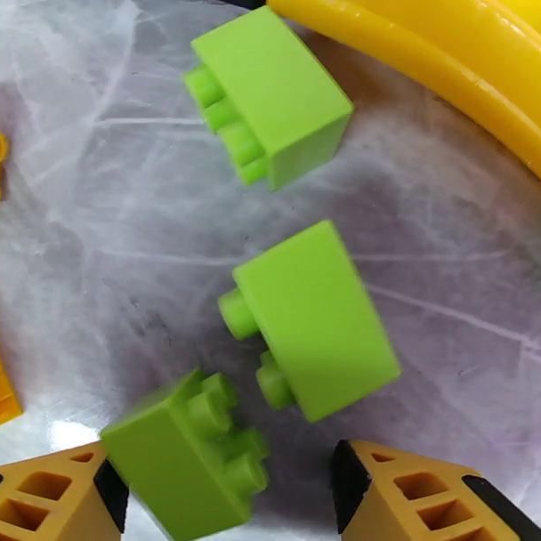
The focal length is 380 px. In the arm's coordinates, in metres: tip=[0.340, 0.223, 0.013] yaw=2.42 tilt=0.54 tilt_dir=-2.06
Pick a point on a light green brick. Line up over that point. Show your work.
Light green brick: pixel (188, 454)
Where the gripper would land: (236, 460)
Gap right in the picture ≈ -0.007 m
Gap up in the picture ≈ 0.014 m
Picture right, in the arm's axes = (cos(yaw), sin(yaw)) = (cos(2.42), sin(2.42)) = (-0.751, 0.661)
Picture up, in the arm's axes = (-sin(yaw), cos(yaw)) = (-0.661, -0.751)
Move = gap right * picture right + gap up * picture up = -0.007 * (-0.751, 0.661) + 0.014 * (-0.661, -0.751) = (-0.004, -0.015) m
Target = tip + move = (0.340, 0.223) + (-0.004, -0.015) = (0.336, 0.208) m
Length of the move = sqrt((-0.004)^2 + (-0.015)^2) = 0.016 m
Lined up already (within 0.02 m)? 0.016 < 0.02, so yes
